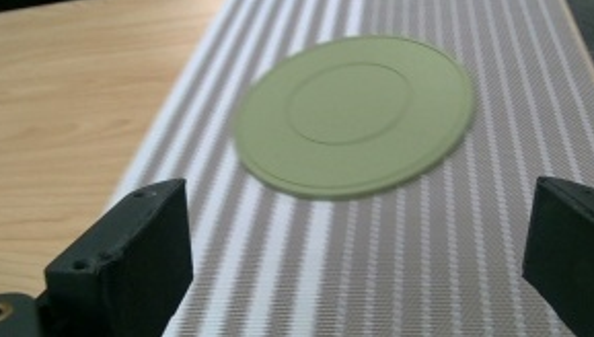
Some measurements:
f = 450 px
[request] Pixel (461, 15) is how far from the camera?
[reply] 34.6 centimetres
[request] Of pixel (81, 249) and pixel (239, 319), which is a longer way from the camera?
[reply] Pixel (239, 319)
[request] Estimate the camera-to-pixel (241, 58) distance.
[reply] 38.3 centimetres
